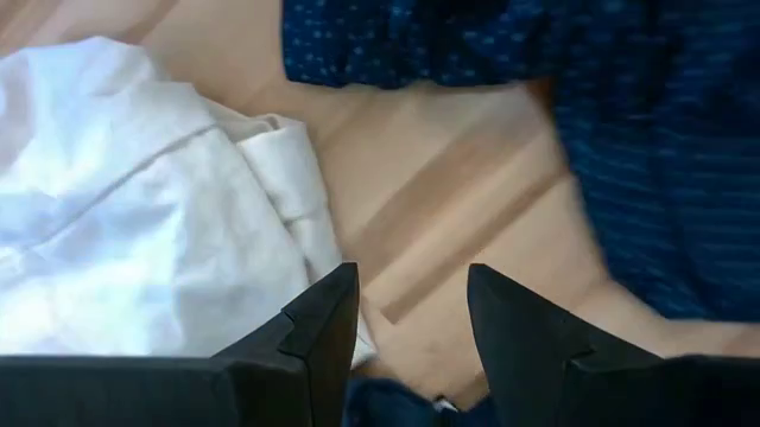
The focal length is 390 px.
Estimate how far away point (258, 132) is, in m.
0.28
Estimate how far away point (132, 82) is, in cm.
23.8
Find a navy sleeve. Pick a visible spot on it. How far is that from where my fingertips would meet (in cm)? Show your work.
Where the fingertips would meet: pixel (418, 284), depth: about 11.0 cm
Navy sleeve: pixel (384, 43), depth: about 27.7 cm
Forward = object depth - fingertip depth = 27.7 - 11.0 = 16.7 cm
Right of the fingertips: about -0.9 cm
Down from the fingertips: about -14.5 cm
Straight-line distance = sqrt(forward^2 + right^2 + down^2) = sqrt(16.7^2 + (-0.9)^2 + (-14.5)^2) = 22.1 cm
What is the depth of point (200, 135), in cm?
24.7
